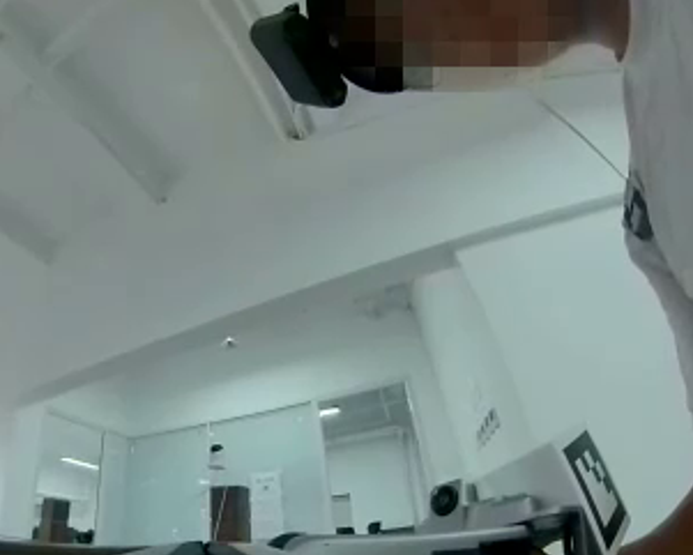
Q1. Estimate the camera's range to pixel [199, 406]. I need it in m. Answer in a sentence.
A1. Pixel [199, 406] has a depth from the camera of 4.30 m.

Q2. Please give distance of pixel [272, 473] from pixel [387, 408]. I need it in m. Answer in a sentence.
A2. Pixel [387, 408] lies at a distance from pixel [272, 473] of about 2.00 m.

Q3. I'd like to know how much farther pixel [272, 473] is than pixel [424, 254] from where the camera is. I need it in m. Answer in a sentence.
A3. The additional distance from the camera to pixel [272, 473], beyond pixel [424, 254], is 1.49 m.

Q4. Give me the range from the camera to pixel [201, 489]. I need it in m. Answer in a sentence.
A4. The distance from the camera to pixel [201, 489] is 3.62 m.

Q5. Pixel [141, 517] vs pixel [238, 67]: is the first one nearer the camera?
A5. No.

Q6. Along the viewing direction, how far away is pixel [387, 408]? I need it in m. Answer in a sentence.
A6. The scene depth at pixel [387, 408] is 5.00 m.

